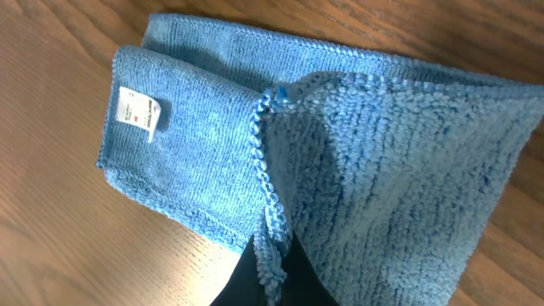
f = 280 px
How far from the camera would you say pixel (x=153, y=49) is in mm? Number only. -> 161
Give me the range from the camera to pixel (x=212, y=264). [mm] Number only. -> 181
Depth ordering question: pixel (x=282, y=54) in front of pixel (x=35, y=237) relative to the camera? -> yes
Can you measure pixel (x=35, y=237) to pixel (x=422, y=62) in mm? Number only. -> 329
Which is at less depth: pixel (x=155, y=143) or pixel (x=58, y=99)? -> pixel (x=155, y=143)
